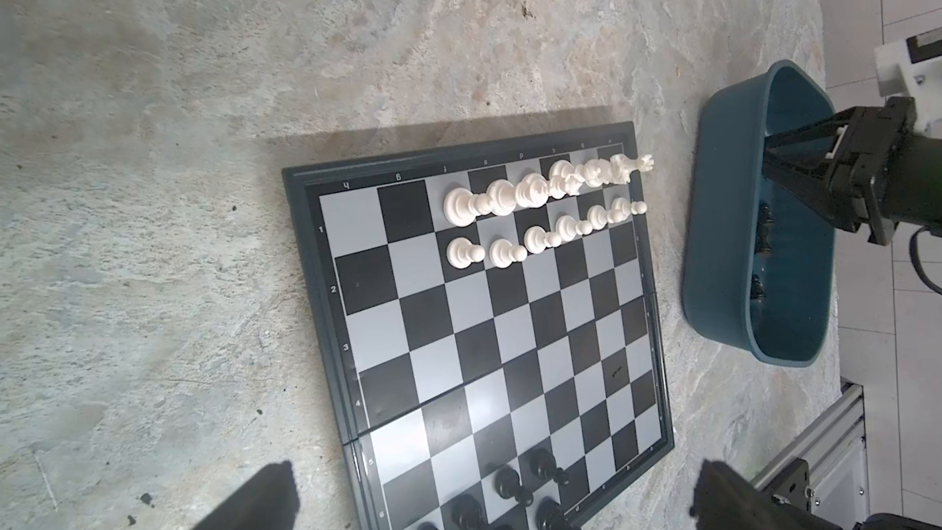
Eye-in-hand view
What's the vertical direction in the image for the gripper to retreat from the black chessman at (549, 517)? Up
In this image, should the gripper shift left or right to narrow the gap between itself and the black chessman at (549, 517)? Right
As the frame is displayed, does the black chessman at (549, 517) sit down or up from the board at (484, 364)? Down
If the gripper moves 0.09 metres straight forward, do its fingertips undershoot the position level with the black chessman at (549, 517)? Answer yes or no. Yes
